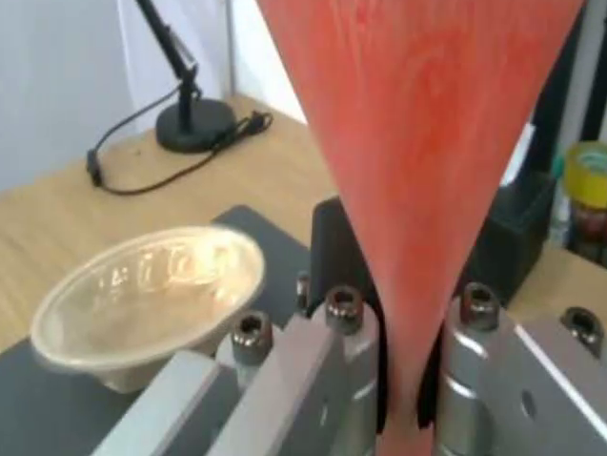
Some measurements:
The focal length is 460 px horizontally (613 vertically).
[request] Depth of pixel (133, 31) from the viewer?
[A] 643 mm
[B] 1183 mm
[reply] B
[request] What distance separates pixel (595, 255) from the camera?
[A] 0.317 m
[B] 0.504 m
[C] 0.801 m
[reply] C
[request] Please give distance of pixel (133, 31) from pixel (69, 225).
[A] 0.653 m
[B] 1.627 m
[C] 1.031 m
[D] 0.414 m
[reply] A
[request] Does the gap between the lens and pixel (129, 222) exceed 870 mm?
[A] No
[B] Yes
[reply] A
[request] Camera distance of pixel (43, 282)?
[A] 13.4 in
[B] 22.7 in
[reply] B
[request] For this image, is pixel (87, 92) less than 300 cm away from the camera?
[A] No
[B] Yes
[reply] B
